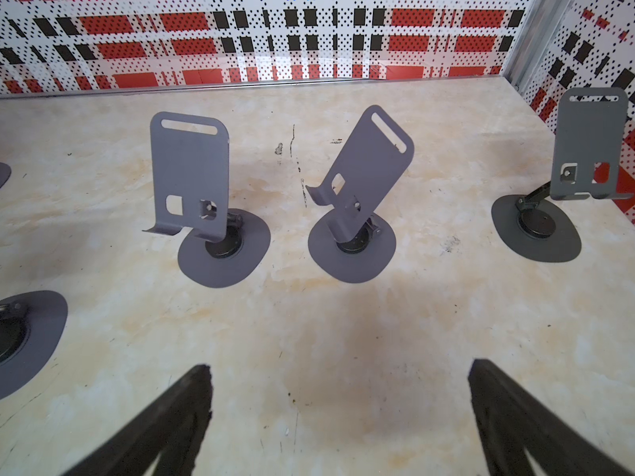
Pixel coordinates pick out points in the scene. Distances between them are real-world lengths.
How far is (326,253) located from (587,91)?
0.247 m

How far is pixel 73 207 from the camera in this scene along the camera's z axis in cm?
31.2

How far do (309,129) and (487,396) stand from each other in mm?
349

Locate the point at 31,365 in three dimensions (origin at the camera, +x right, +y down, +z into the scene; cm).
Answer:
(-21.5, 9.0, 22.4)

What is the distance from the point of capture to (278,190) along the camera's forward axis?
30.9 centimetres

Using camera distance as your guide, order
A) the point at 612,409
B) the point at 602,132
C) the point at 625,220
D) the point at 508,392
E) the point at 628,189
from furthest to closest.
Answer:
the point at 628,189
the point at 625,220
the point at 602,132
the point at 612,409
the point at 508,392

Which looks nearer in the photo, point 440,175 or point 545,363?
point 545,363

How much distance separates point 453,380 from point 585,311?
5.30 inches

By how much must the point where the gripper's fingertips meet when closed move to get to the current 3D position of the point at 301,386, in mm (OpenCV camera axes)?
(-18, 54, 104)

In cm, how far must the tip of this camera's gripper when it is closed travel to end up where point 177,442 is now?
5.1

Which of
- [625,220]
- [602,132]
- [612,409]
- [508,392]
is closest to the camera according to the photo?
[508,392]

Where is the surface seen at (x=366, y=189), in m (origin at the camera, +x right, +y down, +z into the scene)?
(0.037, -0.033, 0.191)

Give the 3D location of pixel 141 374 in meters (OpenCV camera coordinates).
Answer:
(-0.130, 0.095, 0.214)

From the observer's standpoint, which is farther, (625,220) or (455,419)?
(625,220)

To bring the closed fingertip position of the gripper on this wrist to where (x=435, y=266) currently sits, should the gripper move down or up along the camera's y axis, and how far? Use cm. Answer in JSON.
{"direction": "up", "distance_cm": 2.3}

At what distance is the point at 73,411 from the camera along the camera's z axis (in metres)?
0.205

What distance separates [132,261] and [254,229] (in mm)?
115

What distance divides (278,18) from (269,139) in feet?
0.706

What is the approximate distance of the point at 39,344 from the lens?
233mm

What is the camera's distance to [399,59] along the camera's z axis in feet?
1.499

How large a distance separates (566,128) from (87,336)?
1.361 ft

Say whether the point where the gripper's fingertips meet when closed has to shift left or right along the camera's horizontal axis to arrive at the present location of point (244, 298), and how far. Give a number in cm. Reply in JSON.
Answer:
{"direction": "left", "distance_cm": 7.0}

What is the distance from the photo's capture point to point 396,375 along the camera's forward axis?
19.8cm

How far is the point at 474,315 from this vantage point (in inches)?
8.51

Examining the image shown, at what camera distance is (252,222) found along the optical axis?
11.22 inches

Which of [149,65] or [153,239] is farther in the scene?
[149,65]

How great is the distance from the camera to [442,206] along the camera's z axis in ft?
0.921
